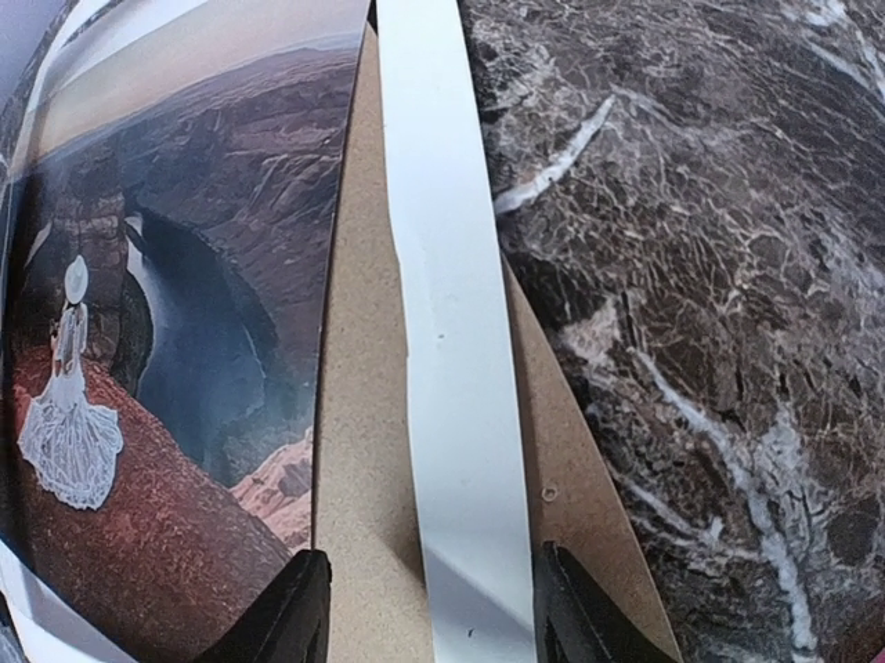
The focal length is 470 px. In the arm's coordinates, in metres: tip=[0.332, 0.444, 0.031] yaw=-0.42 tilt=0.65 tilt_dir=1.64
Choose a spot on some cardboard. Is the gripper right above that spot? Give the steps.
Cardboard: pixel (367, 528)
Where the gripper would land: (447, 556)
Gap right in the picture ≈ -0.022 m
Gap up in the picture ≈ 0.005 m
Picture right, in the arm's axes = (cos(yaw), sin(yaw)) = (cos(-0.42), sin(-0.42)) = (0.913, -0.408)
Picture up, in the arm's axes = (-sin(yaw), cos(yaw)) = (0.408, 0.913)
Move = gap right * picture right + gap up * picture up = -0.022 * (0.913, -0.408) + 0.005 * (0.408, 0.913) = (-0.018, 0.014) m
Goal = tip + move = (0.332, 0.444) + (-0.018, 0.014) = (0.314, 0.458) m
Length of the move = sqrt((-0.018)^2 + 0.014^2) = 0.023 m
Lined up (within 0.02 m)? 0.023 >= 0.02, so no
